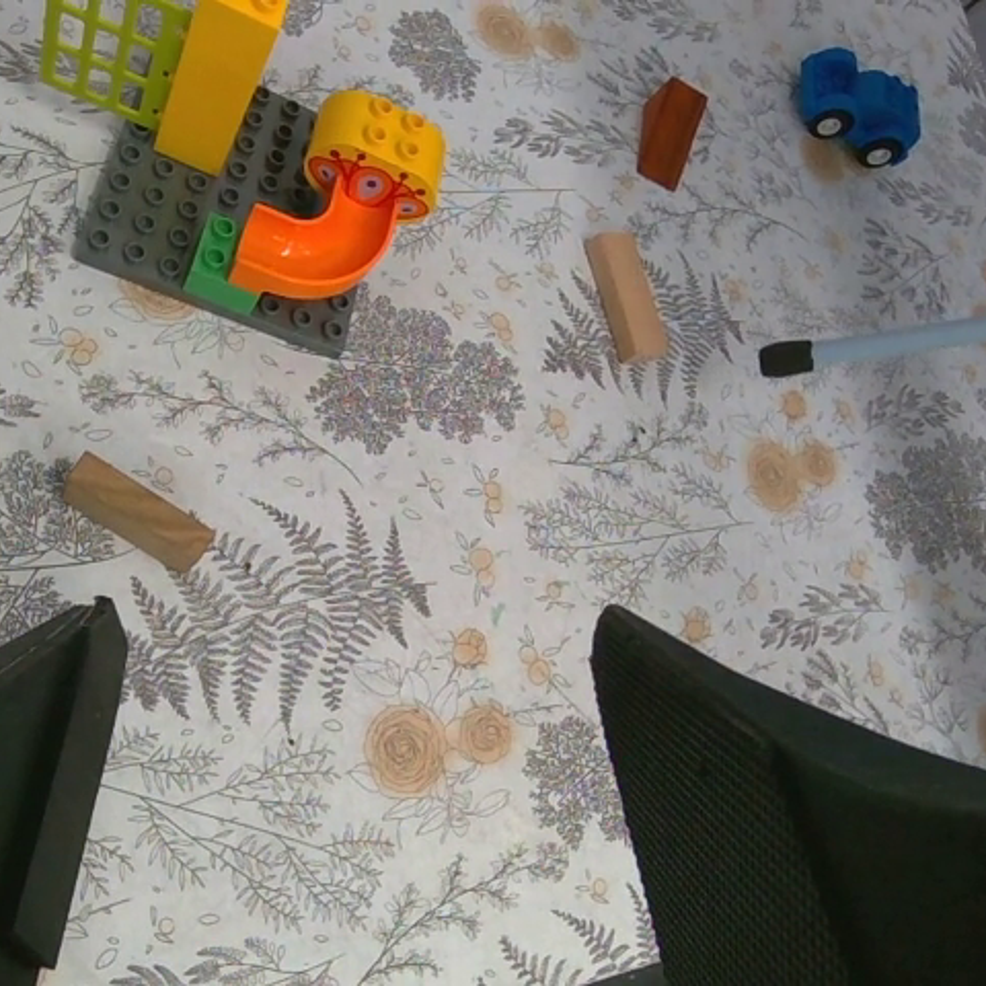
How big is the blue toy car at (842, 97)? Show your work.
True size ≈ 9.5 cm
Edge pixels: (801, 72), (915, 142)
Apparent size = √((915 − 801)² + (142 − 72)²) = 134 px
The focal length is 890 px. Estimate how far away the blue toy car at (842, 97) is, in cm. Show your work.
Depth = focal length × true size ÷ apparent size = 890 × 9.5 ÷ 134 = 63.1 cm
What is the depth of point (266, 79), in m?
0.456
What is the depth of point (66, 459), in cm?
36.6
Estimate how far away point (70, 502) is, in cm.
35.3
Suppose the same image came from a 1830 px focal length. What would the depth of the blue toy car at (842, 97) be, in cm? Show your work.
Depth = focal length × true size ÷ apparent size = 1830 × 9.5 ÷ 134 = 129.7 cm
